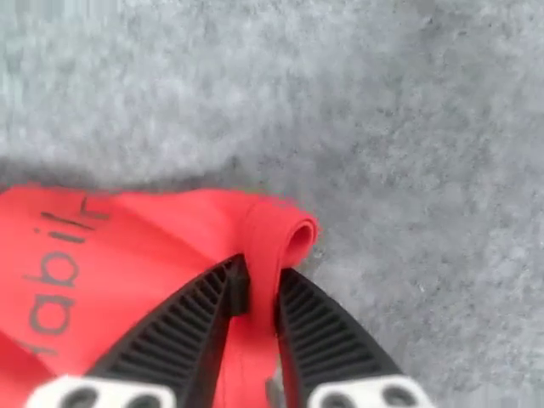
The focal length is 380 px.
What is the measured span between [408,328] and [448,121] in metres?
0.09

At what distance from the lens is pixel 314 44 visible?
145 millimetres

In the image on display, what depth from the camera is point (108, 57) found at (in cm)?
14.2

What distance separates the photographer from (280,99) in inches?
5.78

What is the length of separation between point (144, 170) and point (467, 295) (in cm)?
14.3

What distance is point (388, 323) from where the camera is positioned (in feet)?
0.54

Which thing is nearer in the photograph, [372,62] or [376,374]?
[376,374]

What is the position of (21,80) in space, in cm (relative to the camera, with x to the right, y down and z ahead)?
(-9.6, -4.6, 14.2)

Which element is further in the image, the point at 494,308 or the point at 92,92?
the point at 494,308

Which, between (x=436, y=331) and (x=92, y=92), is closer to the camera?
(x=92, y=92)

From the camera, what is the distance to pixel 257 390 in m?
0.15

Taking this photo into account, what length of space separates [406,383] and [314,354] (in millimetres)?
22

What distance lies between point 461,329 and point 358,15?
0.447 ft

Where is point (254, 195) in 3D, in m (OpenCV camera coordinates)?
(-0.010, -0.004, 0.151)

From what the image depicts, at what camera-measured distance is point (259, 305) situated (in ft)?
0.41

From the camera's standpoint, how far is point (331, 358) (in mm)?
87

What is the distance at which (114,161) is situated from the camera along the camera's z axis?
0.484 ft

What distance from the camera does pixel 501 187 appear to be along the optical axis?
157 millimetres

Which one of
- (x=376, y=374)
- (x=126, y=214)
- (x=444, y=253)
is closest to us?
(x=376, y=374)

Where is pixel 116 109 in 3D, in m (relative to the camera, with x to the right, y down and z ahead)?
(-0.062, -0.036, 0.145)

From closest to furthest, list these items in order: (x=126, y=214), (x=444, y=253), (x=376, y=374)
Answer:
(x=376, y=374) → (x=126, y=214) → (x=444, y=253)

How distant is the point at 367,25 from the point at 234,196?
0.268ft

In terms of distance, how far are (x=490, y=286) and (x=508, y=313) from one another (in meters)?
0.02
